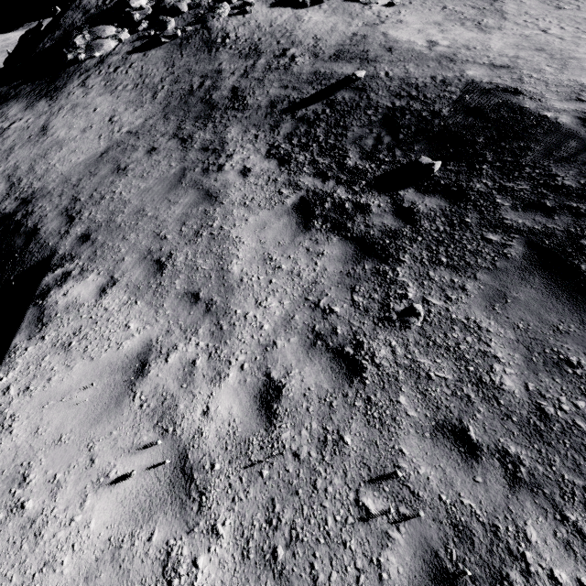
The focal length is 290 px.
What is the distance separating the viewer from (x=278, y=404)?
3.43 metres

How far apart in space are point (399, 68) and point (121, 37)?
1531cm

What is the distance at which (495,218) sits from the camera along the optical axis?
15.8 ft

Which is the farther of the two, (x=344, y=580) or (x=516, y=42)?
(x=516, y=42)

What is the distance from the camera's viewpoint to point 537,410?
2834 mm

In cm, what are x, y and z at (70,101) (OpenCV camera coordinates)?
(-961, -827, 1263)

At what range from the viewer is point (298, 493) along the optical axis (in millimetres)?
2760

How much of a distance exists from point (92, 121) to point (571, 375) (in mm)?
15549

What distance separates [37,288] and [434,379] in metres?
7.27

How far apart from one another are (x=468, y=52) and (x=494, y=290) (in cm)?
1031

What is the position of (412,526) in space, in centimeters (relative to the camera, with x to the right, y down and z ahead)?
(100, 194, 244)

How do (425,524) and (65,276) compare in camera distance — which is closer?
(425,524)

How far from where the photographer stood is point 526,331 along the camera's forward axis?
11.1ft

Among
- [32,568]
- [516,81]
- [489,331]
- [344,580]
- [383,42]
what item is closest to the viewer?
[344,580]

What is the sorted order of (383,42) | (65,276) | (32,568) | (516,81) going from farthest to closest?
(383,42), (516,81), (65,276), (32,568)

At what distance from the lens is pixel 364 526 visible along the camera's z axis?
250cm

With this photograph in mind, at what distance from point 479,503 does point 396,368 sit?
1.35m

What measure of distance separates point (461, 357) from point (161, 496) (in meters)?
3.49

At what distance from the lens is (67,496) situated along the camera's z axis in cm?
291

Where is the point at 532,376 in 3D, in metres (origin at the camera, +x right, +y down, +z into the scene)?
(2.49, 0.87, 3.05)

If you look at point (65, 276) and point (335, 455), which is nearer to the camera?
point (335, 455)

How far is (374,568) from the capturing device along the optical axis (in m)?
2.31

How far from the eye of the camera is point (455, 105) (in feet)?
25.0
